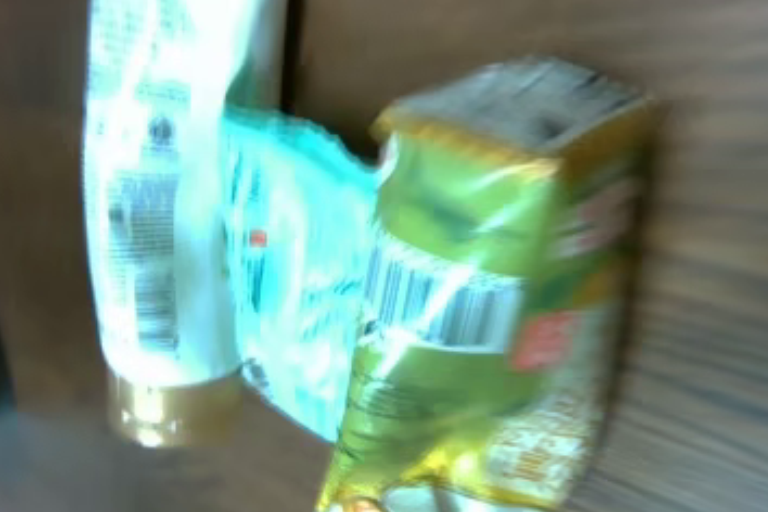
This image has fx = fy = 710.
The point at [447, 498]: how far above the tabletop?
~3.7 centimeters
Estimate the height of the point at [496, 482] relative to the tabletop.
~2.8 centimeters
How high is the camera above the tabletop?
~15.8 centimeters
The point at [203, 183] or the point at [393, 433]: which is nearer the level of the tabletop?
the point at [203, 183]
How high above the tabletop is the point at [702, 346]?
~0.0 centimeters
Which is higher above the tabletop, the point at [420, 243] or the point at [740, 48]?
the point at [420, 243]
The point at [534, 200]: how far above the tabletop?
~5.5 centimeters
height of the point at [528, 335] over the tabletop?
~4.6 centimeters
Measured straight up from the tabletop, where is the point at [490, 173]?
~5.7 centimeters
